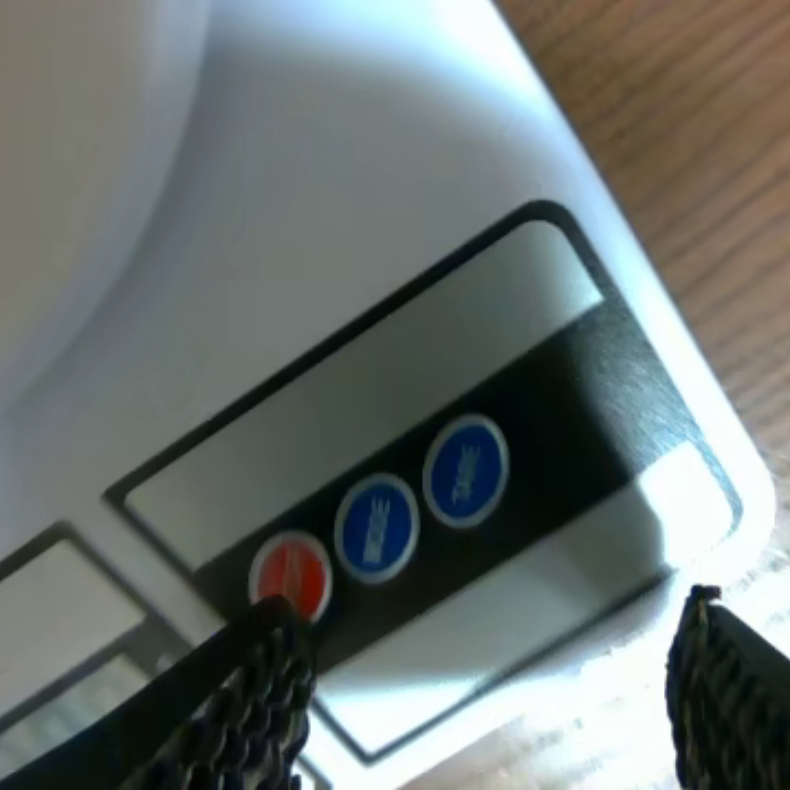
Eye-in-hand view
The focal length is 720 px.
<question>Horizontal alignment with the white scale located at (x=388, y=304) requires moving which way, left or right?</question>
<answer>left</answer>
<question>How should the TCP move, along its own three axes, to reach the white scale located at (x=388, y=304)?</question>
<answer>left by 1.2 cm, then up by 4.4 cm, then forward by 1.1 cm</answer>
